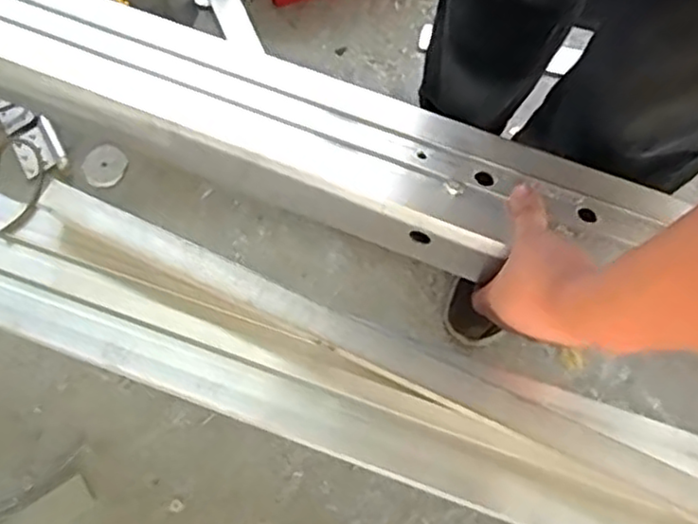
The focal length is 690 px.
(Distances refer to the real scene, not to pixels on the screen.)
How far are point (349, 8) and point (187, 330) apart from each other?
2.740ft

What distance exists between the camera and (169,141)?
23.91 inches

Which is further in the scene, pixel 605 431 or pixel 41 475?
pixel 41 475

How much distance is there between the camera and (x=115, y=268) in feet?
1.809

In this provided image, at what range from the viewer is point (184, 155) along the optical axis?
0.612 meters

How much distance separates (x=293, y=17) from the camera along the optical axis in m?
1.201

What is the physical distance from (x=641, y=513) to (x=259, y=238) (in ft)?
2.314

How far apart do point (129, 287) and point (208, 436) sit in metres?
0.505

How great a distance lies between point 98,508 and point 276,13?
85.0 centimetres

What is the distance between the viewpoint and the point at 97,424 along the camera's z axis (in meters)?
0.998

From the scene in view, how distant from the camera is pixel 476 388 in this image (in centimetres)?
52.1

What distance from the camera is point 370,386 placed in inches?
20.68

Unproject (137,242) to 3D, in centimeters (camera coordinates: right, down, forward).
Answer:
(-16.3, -1.5, 52.4)

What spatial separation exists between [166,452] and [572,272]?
72.2 cm

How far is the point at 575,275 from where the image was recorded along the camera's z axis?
0.456 m

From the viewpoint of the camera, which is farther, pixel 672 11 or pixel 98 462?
pixel 98 462

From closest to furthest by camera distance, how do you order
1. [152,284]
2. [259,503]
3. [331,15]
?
[152,284] < [259,503] < [331,15]

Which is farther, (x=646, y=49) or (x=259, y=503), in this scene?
(x=259, y=503)

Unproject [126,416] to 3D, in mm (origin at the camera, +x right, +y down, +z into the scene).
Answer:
(-329, 227, 1004)

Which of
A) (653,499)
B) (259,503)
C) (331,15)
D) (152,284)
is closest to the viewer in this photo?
(653,499)

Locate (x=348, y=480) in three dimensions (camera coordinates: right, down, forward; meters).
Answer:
(-0.003, 0.306, 0.975)

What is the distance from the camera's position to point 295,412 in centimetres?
51.8

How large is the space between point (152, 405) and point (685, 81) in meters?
0.803
